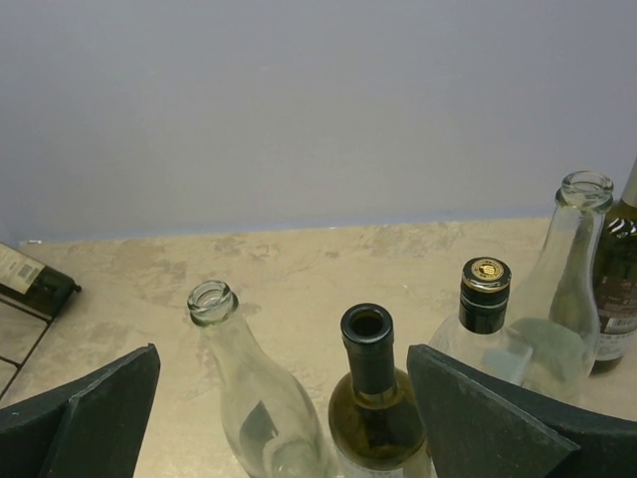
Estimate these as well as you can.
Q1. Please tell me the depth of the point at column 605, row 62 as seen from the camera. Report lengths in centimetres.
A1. About 56.3 centimetres.

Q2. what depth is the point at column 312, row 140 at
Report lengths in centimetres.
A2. Somewhere near 68.2 centimetres.

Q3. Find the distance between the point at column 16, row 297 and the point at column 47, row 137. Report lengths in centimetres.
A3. Around 28.4 centimetres, point to point.

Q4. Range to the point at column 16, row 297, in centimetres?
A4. That's 66.1 centimetres.

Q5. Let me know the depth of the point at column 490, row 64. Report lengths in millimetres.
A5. 579 millimetres.

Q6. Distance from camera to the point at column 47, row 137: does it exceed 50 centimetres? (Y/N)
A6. Y

